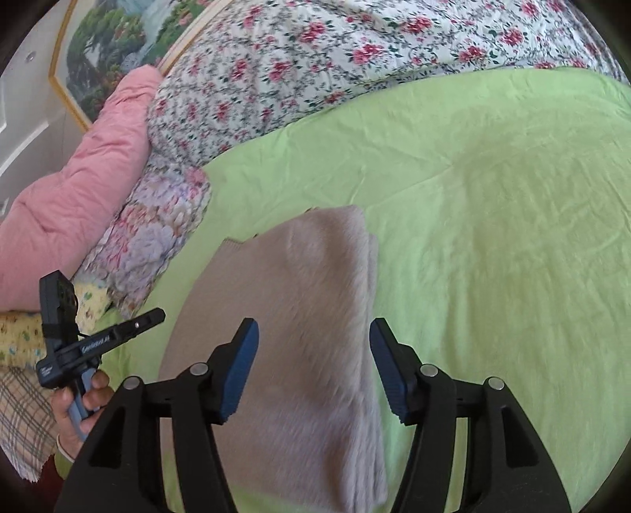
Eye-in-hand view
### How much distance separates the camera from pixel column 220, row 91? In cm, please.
Roughly 41.1 cm from the viewpoint.

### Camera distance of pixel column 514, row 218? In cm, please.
Estimated at 17.3 cm.

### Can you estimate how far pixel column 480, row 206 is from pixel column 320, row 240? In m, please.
Roughly 0.178 m.

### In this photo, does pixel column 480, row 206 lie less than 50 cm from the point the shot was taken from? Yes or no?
Yes.

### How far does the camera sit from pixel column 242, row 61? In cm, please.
It's 34.7 cm away.

